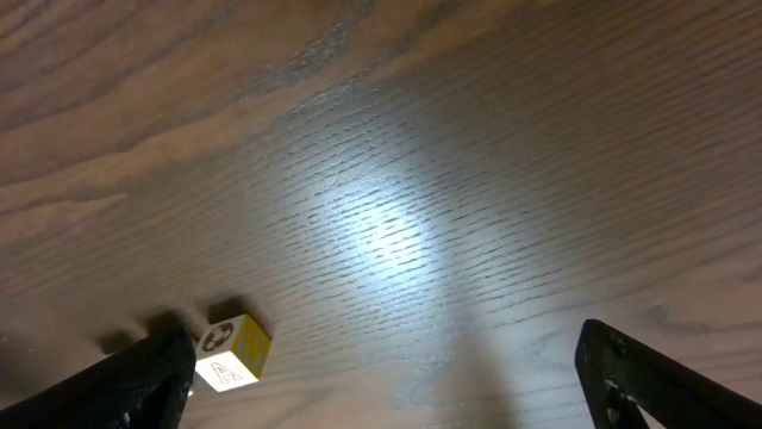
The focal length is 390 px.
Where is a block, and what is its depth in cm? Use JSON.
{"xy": [233, 344], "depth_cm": 22.0}
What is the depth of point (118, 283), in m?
0.234
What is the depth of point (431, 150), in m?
0.182
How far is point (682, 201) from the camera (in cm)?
18.8
